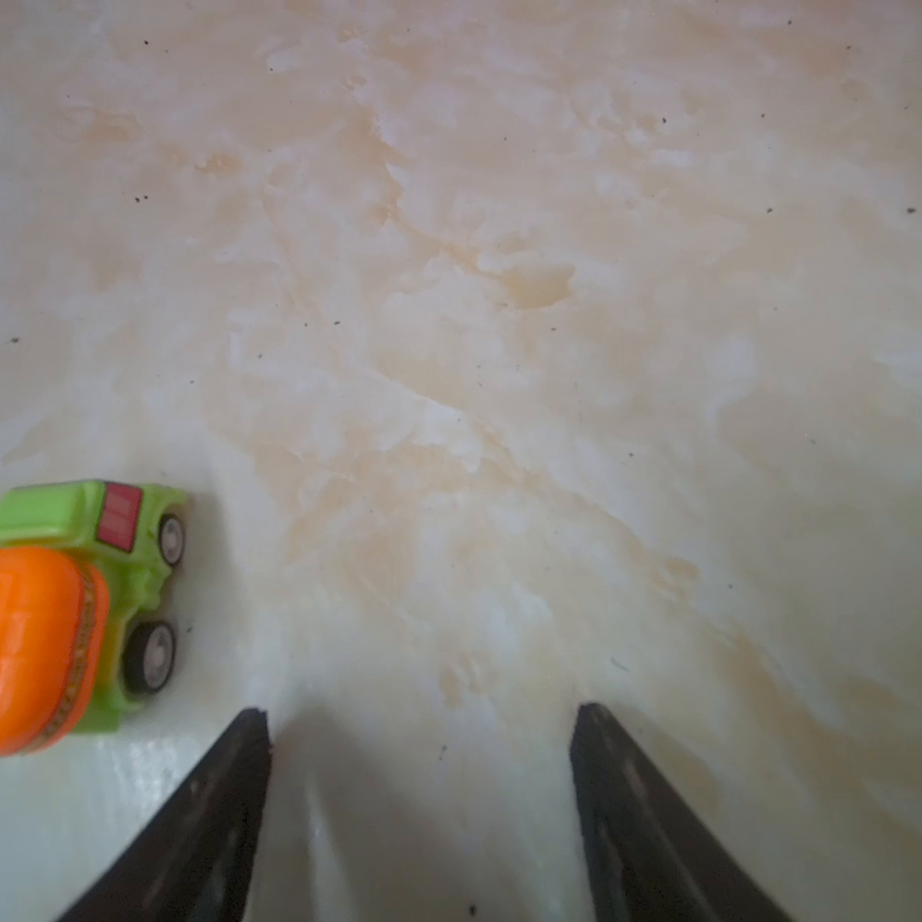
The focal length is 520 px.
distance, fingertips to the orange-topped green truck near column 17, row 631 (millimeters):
69
